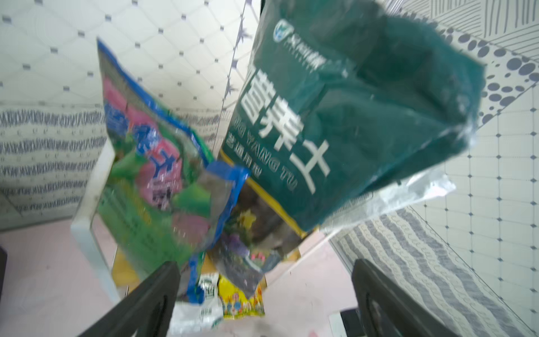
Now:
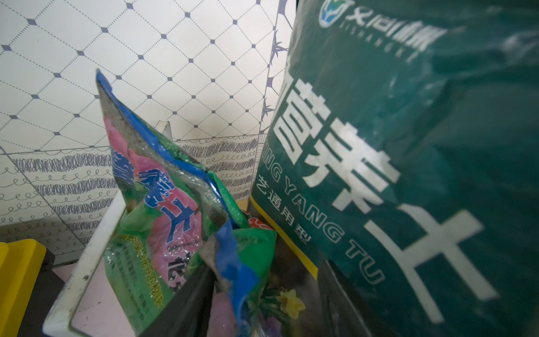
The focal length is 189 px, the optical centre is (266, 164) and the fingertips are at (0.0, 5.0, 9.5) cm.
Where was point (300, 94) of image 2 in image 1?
[260, 80]
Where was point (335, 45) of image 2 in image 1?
[280, 54]
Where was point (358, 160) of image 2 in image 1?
[287, 119]
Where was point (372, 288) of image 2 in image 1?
[291, 192]
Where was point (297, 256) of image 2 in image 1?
[253, 187]
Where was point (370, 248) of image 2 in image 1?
[291, 169]
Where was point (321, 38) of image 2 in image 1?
[274, 47]
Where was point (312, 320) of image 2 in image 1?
[261, 225]
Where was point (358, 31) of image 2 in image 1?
[292, 50]
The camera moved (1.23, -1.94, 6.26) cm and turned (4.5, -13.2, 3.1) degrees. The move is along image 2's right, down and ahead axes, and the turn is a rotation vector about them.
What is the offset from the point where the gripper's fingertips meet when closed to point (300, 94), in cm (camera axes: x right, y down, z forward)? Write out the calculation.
Match in image 1: (260, 80)
Lens distortion: small
Without the rotation = (260, 80) rotated by (-4.5, 13.2, -3.1) degrees = (299, 95)
Parallax in x = 299 - 300 = -1 px, too small to triangulate
Depth ~ 9.8 cm
Right of the camera ~ 1.8 cm
Down from the camera ~ -3.4 cm
Offset = (right, down, depth) - fingertips = (1.8, -3.4, 9.8) - (0.0, 5.0, 9.5) = (1.8, -8.4, 0.3) cm
Between the fingers? no
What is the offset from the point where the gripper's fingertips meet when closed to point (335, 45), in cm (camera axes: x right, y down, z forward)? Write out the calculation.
Match in image 1: (280, 54)
Lens distortion: small, but non-square pixels can throw off triangulation
Depth ~ 8.3 cm
Right of the camera ~ 3.0 cm
Down from the camera ~ -4.9 cm
Offset = (right, down, depth) - fingertips = (3.0, -4.9, 8.3) - (0.0, 5.0, 9.5) = (3.0, -9.9, -1.2) cm
Between the fingers? no
